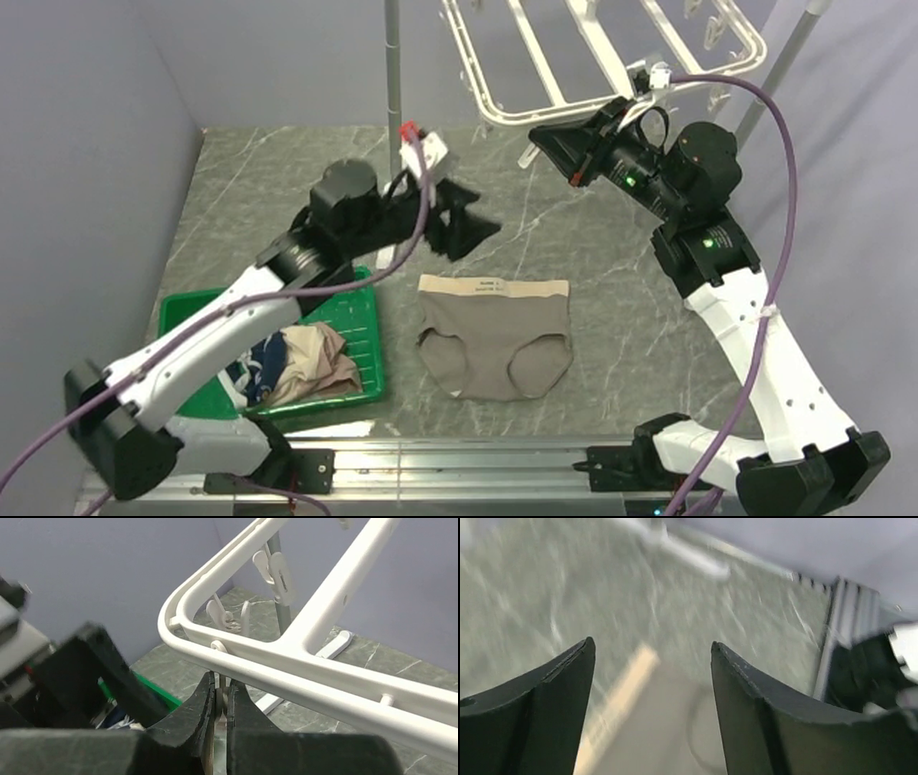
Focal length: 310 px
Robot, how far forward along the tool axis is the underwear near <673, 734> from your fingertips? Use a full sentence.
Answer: Along the gripper's pointing direction, the underwear near <673, 734> lies ahead of the fingertips by 6.7 cm.
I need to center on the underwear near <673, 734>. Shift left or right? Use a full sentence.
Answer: To bring the tool in line with the underwear near <673, 734>, nudge it right.
